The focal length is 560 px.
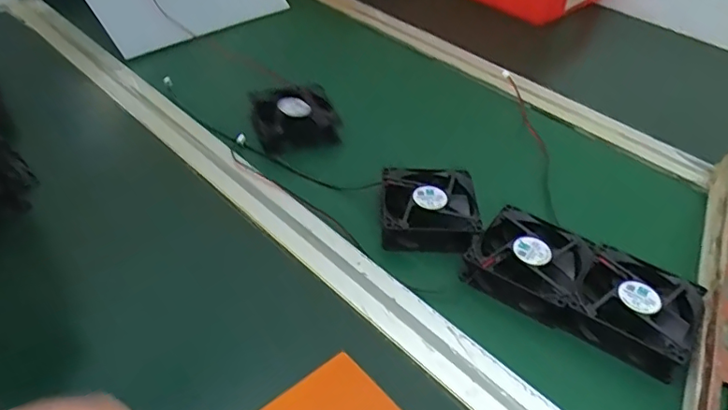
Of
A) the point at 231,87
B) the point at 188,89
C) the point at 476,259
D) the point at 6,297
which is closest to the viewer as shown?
the point at 476,259

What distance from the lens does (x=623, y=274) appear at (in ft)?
1.363

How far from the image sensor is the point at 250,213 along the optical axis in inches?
20.28

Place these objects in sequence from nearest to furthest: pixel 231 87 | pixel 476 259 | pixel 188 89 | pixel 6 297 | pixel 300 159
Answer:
pixel 476 259, pixel 6 297, pixel 300 159, pixel 188 89, pixel 231 87

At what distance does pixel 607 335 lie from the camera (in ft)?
1.298

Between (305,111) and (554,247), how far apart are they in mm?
275

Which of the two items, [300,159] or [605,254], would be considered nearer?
[605,254]

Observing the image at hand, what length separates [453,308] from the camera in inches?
16.77

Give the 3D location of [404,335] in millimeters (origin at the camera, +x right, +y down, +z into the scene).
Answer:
(28, 91, 389)

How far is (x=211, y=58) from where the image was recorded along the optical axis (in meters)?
0.731

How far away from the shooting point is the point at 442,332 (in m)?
0.392

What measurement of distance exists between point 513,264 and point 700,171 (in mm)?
265

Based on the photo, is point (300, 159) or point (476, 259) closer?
point (476, 259)

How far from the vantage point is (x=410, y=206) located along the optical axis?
17.91 inches

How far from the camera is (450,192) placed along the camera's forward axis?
476 mm

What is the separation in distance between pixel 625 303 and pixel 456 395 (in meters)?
0.142

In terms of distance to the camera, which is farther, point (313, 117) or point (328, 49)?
point (328, 49)

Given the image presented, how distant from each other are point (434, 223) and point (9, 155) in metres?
0.358

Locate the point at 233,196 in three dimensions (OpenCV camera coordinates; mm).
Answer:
(-117, -8, 499)

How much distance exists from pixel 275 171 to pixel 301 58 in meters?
0.363

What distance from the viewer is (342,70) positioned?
35.77 inches

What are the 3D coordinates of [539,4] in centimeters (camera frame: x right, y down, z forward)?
(23.9, -27.3, 75.8)

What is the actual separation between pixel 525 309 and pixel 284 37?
0.561 metres
